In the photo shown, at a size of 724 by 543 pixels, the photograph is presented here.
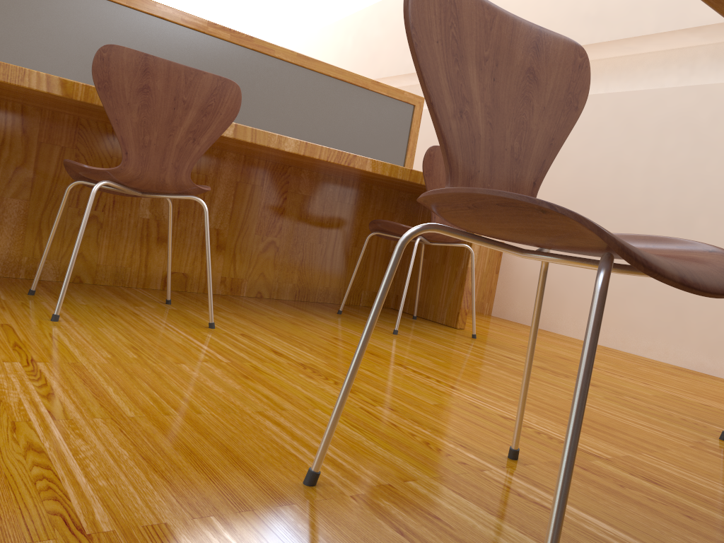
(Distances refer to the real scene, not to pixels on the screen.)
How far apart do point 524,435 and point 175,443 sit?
26.5 inches

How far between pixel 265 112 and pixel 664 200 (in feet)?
5.84

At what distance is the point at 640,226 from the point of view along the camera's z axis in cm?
286

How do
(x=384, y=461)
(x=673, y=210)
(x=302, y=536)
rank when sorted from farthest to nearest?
(x=673, y=210) → (x=384, y=461) → (x=302, y=536)

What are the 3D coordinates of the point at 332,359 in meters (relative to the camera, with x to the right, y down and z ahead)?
(-0.08, 0.23, 1.62)

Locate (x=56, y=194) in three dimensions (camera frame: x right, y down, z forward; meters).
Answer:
(-1.02, -0.26, 2.09)

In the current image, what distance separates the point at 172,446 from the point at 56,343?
0.59 metres

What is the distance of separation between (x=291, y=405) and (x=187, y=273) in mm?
1374

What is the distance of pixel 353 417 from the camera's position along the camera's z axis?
1.15 metres

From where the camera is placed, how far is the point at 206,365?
1.35 m

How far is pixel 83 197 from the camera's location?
2.14 m

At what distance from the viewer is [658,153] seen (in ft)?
9.27

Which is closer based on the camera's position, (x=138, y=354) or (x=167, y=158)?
(x=138, y=354)

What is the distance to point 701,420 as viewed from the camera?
5.38 ft

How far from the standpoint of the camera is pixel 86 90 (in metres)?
1.69

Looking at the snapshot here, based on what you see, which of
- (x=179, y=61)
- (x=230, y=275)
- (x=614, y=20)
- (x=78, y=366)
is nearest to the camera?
(x=78, y=366)

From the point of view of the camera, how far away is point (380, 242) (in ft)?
9.60

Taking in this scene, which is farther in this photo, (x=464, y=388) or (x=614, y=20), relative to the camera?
(x=614, y=20)

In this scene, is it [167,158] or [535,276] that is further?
[535,276]

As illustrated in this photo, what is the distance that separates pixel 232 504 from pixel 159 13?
2003 mm

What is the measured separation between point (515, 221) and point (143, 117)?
1226mm

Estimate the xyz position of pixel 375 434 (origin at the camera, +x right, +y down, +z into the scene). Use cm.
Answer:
(2, 28, 107)

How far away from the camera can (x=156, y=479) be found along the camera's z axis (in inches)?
29.9
